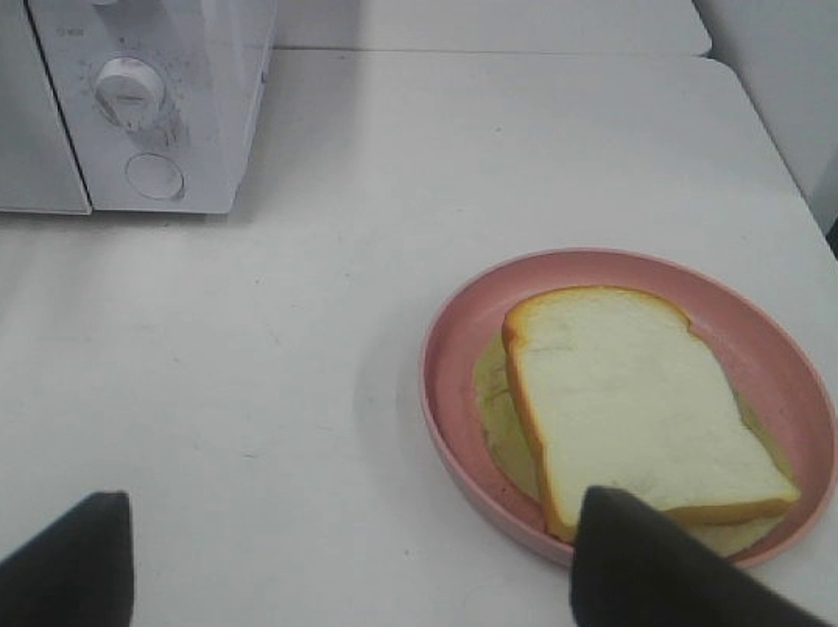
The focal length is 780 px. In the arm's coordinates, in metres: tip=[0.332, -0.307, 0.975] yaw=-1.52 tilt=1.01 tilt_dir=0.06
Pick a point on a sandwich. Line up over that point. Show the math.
Sandwich: at (626, 405)
Spot straight below the gripper: below the picture
Offset right in the picture: about 0.136 m
Offset up in the picture: about 0.153 m
Picture right, in the arm's axes = (cos(yaw), sin(yaw)) = (cos(-1.52), sin(-1.52)) = (0.051, -0.999)
Picture up, in the arm's axes = (-sin(yaw), cos(yaw)) = (0.999, 0.051)
Move = offset right * picture right + offset up * picture up = 0.136 * (0.051, -0.999) + 0.153 * (0.999, 0.051) = (0.160, -0.128) m
Target = tip + move = (0.332, -0.307) + (0.160, -0.128) = (0.492, -0.435) m
Length of the move = sqrt(0.160^2 + (-0.128)^2) = 0.205 m
Lined up before the move (within 0.02 m)? 0.205 >= 0.02, so no
